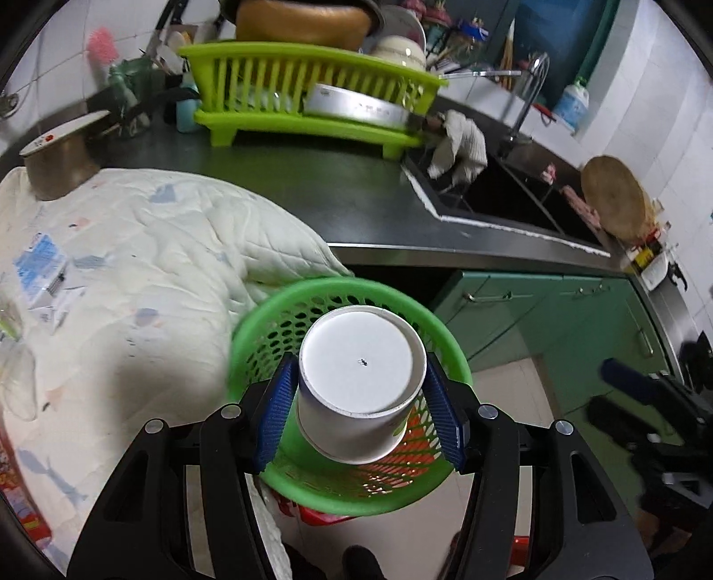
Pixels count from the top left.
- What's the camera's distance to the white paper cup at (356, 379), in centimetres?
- 10.5 cm.
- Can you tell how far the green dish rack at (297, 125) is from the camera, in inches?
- 13.9 in.
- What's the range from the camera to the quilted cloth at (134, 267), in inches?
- 7.5 in.
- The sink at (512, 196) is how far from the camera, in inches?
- 25.6 in.
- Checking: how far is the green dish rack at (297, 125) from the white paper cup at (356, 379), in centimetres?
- 38.6 cm.
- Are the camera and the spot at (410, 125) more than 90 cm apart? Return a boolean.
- False
